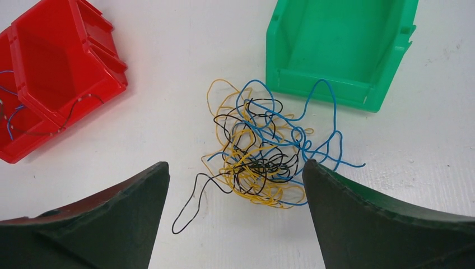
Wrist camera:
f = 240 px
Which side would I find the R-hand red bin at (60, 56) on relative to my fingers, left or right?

Left

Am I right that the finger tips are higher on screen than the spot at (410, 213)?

Yes

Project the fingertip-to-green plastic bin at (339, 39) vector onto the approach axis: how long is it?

~19.6 cm

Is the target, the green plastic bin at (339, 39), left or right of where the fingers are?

Right

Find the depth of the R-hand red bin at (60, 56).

~41.7 cm

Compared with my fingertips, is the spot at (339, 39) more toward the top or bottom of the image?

Top

